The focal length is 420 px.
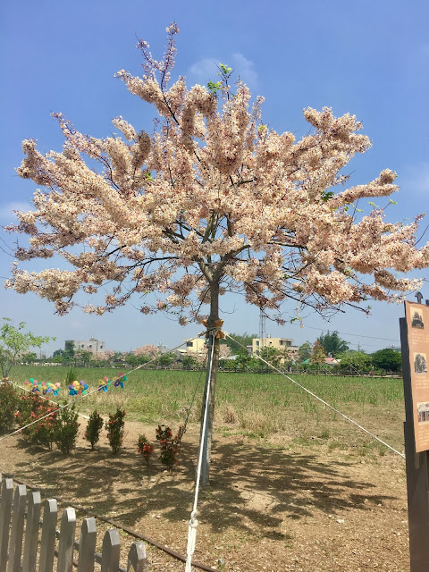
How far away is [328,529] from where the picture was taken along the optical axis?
222 inches

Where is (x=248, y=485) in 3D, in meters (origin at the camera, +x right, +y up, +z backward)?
(0.60, -3.59, -7.53)

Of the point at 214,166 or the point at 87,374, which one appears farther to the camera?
the point at 87,374

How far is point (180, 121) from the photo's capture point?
26.2 feet

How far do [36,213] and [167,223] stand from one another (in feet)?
12.6

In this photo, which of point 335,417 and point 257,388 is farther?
point 257,388

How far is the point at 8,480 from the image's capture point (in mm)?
3928

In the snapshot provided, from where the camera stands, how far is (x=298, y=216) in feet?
21.9

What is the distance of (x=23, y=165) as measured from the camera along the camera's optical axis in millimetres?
8914

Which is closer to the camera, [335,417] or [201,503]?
[201,503]

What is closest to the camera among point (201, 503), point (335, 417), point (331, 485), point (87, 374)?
point (201, 503)

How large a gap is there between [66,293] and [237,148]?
167 inches

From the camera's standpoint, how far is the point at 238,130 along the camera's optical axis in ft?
24.8

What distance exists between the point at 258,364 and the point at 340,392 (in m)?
45.5

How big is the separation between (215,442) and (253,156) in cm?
755

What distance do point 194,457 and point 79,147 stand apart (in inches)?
299

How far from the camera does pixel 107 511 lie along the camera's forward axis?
6.26 metres

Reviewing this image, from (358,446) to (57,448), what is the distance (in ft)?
26.7

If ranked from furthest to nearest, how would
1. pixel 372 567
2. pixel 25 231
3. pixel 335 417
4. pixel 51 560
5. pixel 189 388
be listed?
pixel 189 388
pixel 335 417
pixel 25 231
pixel 372 567
pixel 51 560

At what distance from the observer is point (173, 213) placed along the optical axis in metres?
6.80

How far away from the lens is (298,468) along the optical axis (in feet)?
29.3

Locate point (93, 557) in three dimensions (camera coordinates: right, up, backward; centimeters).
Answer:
(-85, -190, -293)

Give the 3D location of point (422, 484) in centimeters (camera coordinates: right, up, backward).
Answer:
(211, -202, -425)
